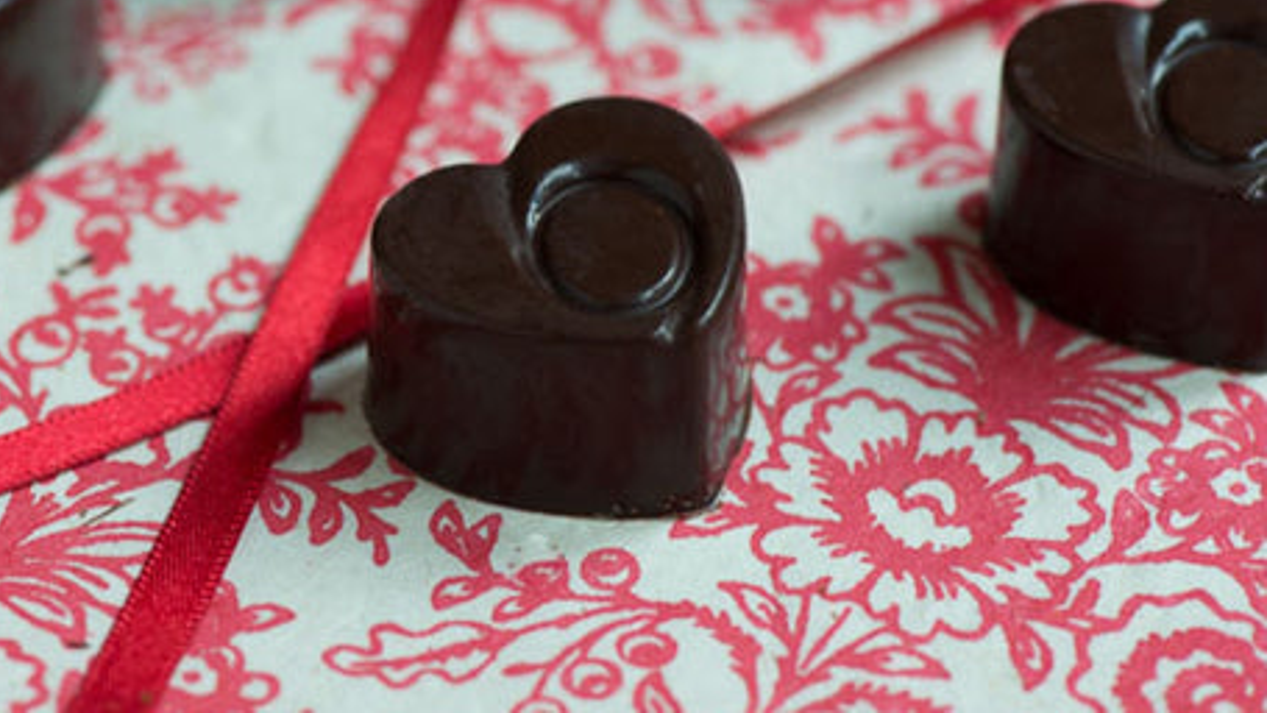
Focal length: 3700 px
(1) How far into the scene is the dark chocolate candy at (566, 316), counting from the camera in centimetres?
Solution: ~26.4 cm
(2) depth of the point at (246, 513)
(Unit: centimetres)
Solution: ~27.5 cm
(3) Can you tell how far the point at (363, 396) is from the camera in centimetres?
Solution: ~28.3 cm
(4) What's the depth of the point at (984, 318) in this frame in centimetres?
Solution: ~29.0 cm
